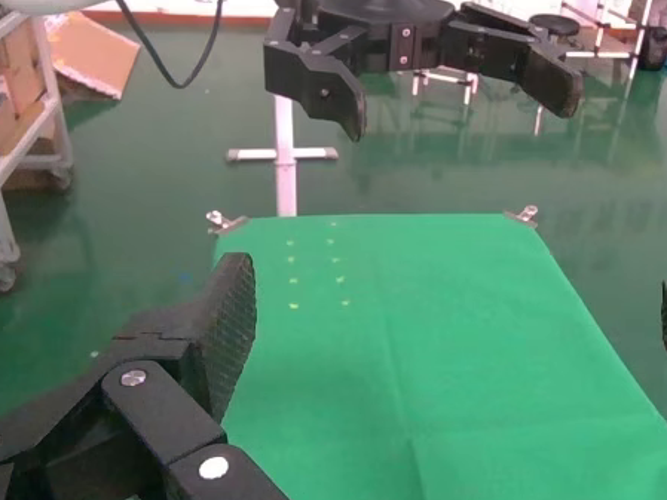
depth to point 398,425: 2.6 feet
point 317,244 range from camera: 3.8 feet
point 379,382 range from camera: 2.8 feet
depth reading for point 116,206: 8.1 feet
range point 20,83 to point 398,425: 6.2 feet
